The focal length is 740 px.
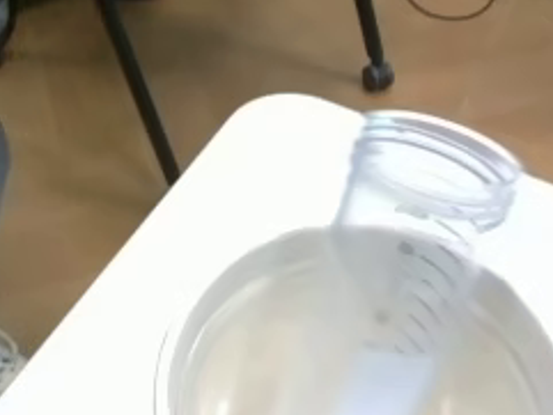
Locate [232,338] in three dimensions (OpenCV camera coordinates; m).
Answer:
(-0.009, 0.025, 0.145)

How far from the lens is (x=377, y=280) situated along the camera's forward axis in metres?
0.153

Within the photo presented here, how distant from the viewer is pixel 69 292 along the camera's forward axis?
1.074 m

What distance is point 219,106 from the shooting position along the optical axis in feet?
4.445

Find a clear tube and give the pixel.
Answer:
(400, 363)

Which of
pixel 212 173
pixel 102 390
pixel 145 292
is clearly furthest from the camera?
pixel 212 173

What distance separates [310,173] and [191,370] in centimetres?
16.0

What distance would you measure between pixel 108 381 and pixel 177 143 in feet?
3.559

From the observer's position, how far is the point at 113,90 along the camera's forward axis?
4.491 ft

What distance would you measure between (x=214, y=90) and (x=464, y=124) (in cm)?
46.3

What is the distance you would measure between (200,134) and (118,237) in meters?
0.266

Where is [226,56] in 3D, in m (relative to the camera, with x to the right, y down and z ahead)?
(-0.101, -0.300, 1.452)

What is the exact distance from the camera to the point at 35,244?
1137 millimetres

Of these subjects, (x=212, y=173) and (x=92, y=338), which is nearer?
(x=92, y=338)

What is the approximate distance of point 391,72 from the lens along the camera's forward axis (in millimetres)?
1381

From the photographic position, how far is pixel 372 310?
15.4 cm

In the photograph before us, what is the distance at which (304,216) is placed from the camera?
0.897ft

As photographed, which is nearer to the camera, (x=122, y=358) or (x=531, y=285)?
(x=122, y=358)
